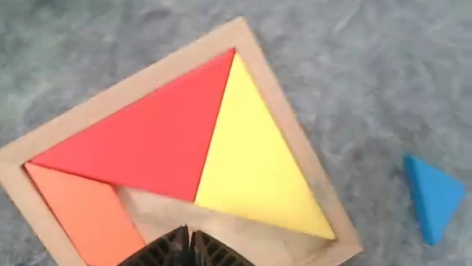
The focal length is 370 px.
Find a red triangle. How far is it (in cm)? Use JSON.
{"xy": [149, 147], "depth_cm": 16.0}
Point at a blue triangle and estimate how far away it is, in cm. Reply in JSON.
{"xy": [437, 193], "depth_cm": 18.3}
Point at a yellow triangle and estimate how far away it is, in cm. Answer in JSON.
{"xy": [253, 179], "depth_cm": 16.9}
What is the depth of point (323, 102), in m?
0.18
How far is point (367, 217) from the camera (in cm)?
18.8
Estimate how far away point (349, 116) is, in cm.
18.2
